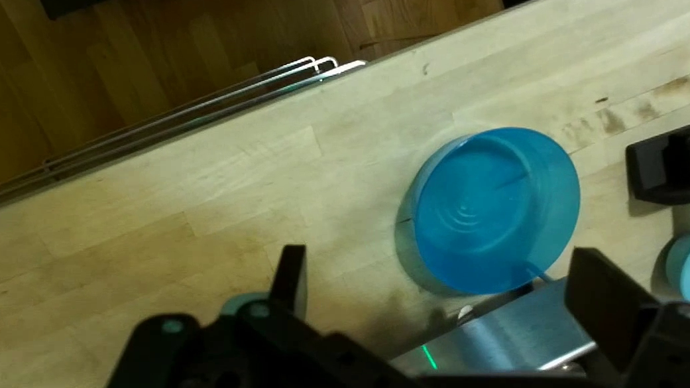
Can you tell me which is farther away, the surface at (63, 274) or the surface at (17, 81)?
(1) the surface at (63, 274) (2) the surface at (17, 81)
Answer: 2
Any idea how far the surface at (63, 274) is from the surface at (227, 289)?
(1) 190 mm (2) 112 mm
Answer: 2
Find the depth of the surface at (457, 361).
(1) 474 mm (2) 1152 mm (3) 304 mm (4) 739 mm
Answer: 3
